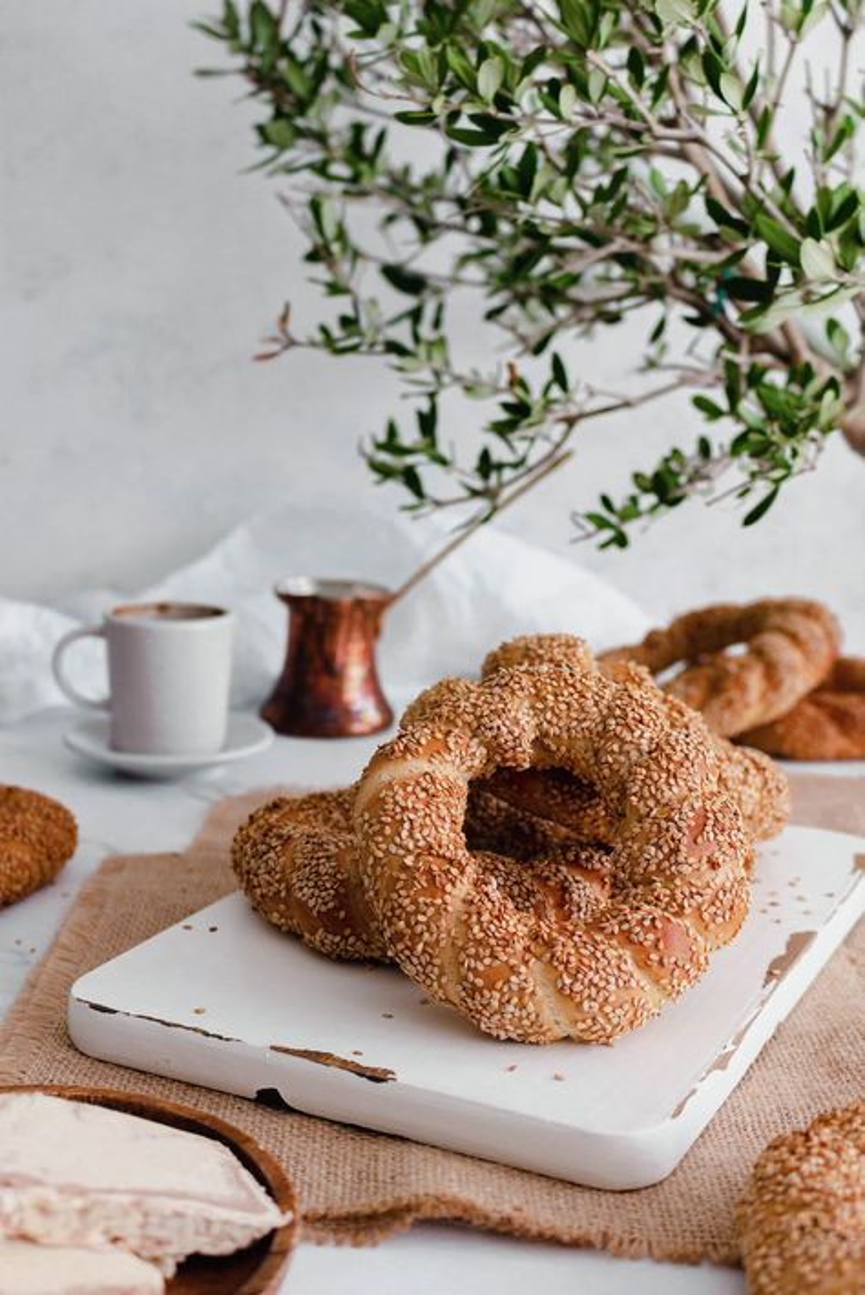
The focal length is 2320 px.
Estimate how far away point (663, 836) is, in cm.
98.3
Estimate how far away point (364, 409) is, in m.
1.588
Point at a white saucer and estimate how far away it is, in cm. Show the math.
Position in the image: (168, 765)
Opposite edges: (70, 748), (270, 743)
Apparent span = √((270 - 70)² + (748 - 743)²) = 200 px
Real span ≈ 11.4 cm
Depth = focal length · real span / apparent span = 2320 · 11.4 / 200 = 132.2 cm
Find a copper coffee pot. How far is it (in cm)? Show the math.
Position in the image: (331, 661)
Opposite edges: (323, 735), (336, 580)
Apparent span = √((336 - 323)² + (735 - 580)²) = 156 px
Real span ≈ 9.4 cm
Depth = focal length · real span / apparent span = 2320 · 9.4 / 156 = 139.8 cm
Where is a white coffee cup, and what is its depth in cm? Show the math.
Position in the image: (161, 677)
Opposite edges: (106, 613), (223, 743)
Apparent span = √((223 - 106)² + (743 - 613)²) = 175 px
Real span ≈ 9.7 cm
Depth = focal length · real span / apparent span = 2320 · 9.7 / 175 = 128.6 cm
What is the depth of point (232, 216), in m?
1.548
